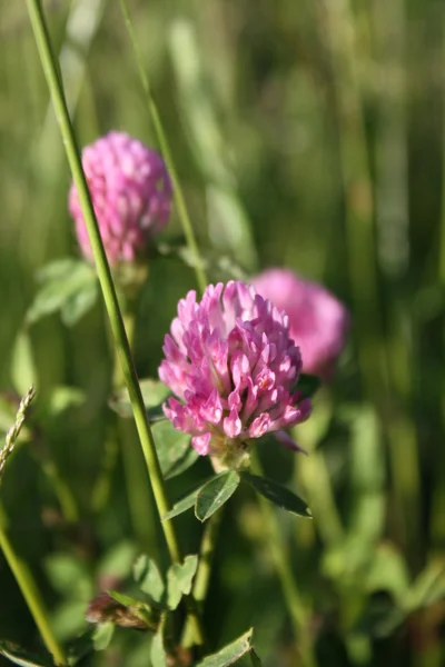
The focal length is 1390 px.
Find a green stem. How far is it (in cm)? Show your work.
Location: (129, 444)
Endpoints: (122, 295), (142, 546)
Span in the image = sqrt((142 - 122)^2 + (546 - 295)^2) = 252 px
True span: about 5.8 cm
Depth = focal length * true span / span in the image = 1390 * 5.8 / 252 = 32.0 cm
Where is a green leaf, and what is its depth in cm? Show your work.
Location: (65, 290)
Endpoints: (27, 321), (91, 268)
Span in the image = sqrt((91 - 27)^2 + (321 - 268)^2) = 83 px
True span: about 1.6 cm
Depth = focal length * true span / span in the image = 1390 * 1.6 / 83 = 26.8 cm
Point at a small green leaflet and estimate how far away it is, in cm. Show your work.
Location: (277, 494)
Endpoints: (240, 473), (310, 515)
Span in the image = sqrt((310 - 240)^2 + (515 - 473)^2) = 82 px
True span: about 1.2 cm
Depth = focal length * true span / span in the image = 1390 * 1.2 / 82 = 20.3 cm
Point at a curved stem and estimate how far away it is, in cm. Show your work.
Location: (204, 569)
Endpoints: (186, 647), (221, 508)
Span in the image = sqrt((221 - 186)^2 + (647 - 508)^2) = 143 px
True span: about 2.2 cm
Depth = focal length * true span / span in the image = 1390 * 2.2 / 143 = 21.4 cm
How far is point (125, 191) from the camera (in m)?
0.25
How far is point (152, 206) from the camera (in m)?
0.26
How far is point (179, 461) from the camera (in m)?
0.21
